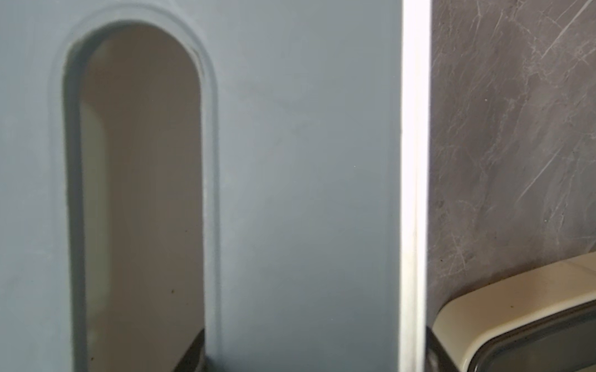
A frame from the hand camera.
* **farther target (the surface at 255,129, the surface at 557,261):** surface at 557,261
* **sensor-to-surface at 350,271 distance (m):** 0.09
* **distance from camera to the surface at 594,222 (m):** 0.34
* **distance from camera to the surface at 16,160 (m):** 0.09
